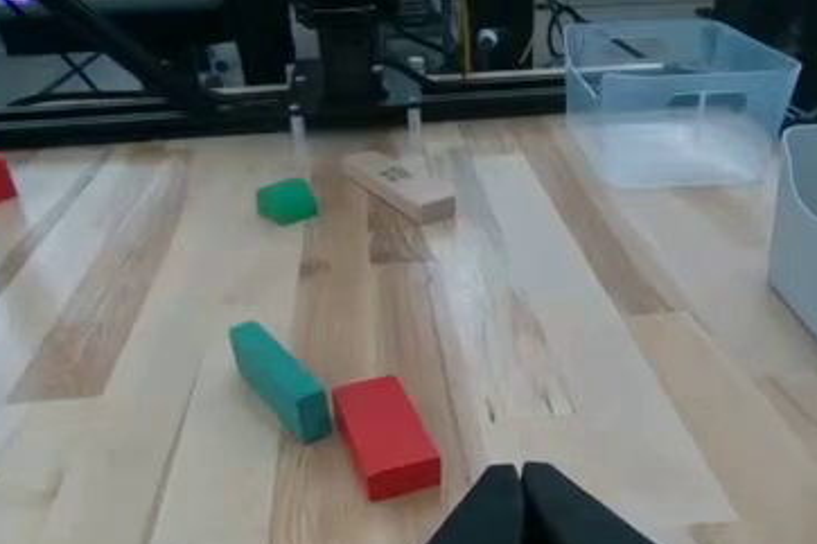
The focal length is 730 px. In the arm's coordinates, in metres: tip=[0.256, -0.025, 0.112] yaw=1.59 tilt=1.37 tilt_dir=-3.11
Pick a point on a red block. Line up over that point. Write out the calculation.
Red block: at (378, 420)
Spot straight below the gripper: below the image
Offset right in the image ~ -0.045 m
Offset up in the image ~ 0.164 m
Image right, in the arm's axes = (cos(yaw), sin(yaw)) = (cos(1.59), sin(1.59)) = (-0.019, 1.000)
Image up, in the arm's axes = (-sin(yaw), cos(yaw)) = (-1.000, -0.019)
Move = offset right * image right + offset up * image up = -0.045 * (-0.019, 1.000) + 0.164 * (-1.000, -0.019) = (-0.163, -0.048) m
Goal = tip + move = (0.256, -0.025) + (-0.163, -0.048) = (0.093, -0.073) m
Distance to move = sqrt((-0.163)**2 + (-0.048)**2) = 0.170 m
Lined up already (within 0.02 m)? 0.170 >= 0.02, so no
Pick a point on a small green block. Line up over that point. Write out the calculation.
Small green block: at (287, 206)
Spot straight below the gripper: below the image
Offset right in the image ~ -0.127 m
Offset up in the image ~ 0.408 m
Image right, in the arm's axes = (cos(yaw), sin(yaw)) = (cos(1.59), sin(1.59)) = (-0.019, 1.000)
Image up, in the arm's axes = (-sin(yaw), cos(yaw)) = (-1.000, -0.019)
Move = offset right * image right + offset up * image up = -0.127 * (-0.019, 1.000) + 0.408 * (-1.000, -0.019) = (-0.406, -0.135) m
Goal = tip + move = (0.256, -0.025) + (-0.406, -0.135) = (-0.150, -0.160) m
Distance to move = sqrt((-0.406)**2 + (-0.135)**2) = 0.428 m
Lined up already (within 0.02 m)? 0.428 >= 0.02, so no
